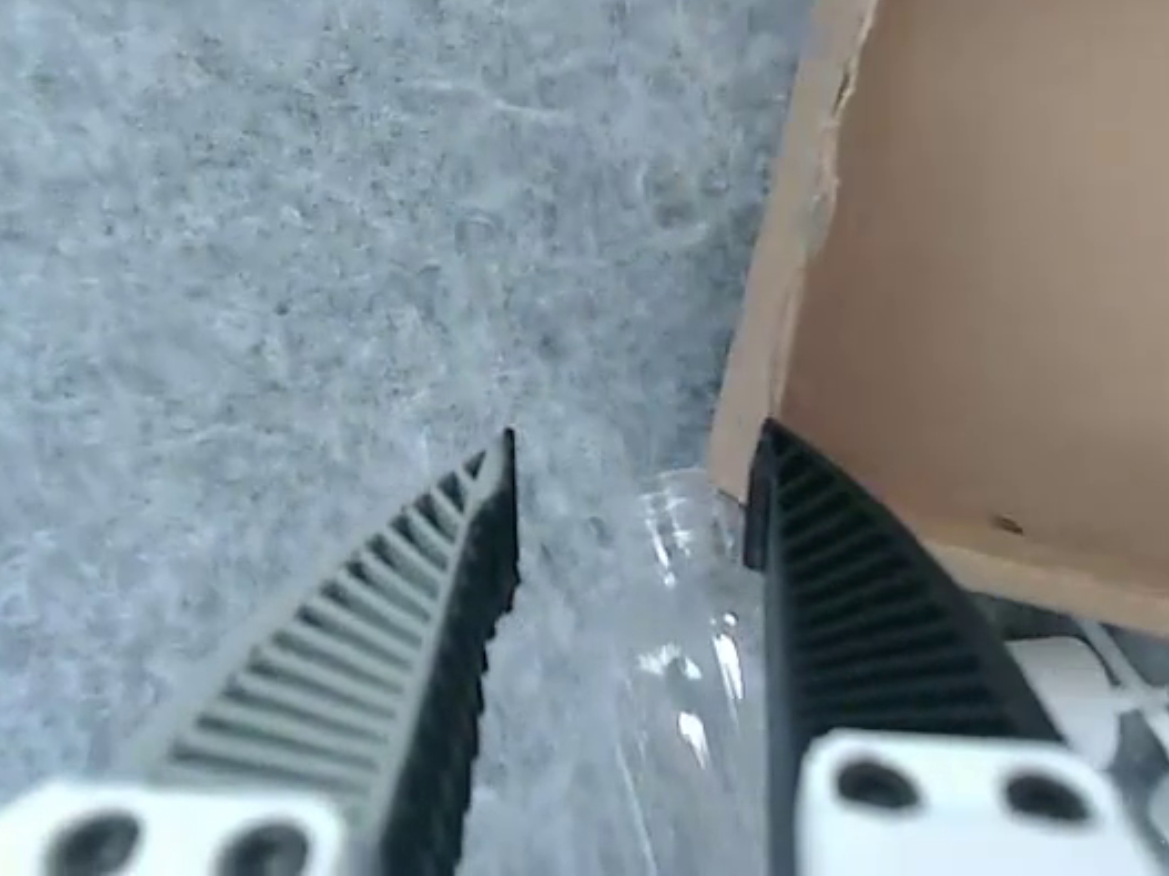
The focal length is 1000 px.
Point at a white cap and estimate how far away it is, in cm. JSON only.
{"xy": [1063, 670], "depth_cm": 16.9}
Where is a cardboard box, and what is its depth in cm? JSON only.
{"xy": [1043, 298], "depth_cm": 17.2}
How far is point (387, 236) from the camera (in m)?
0.169
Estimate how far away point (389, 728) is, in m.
0.086
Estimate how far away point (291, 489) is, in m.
0.170
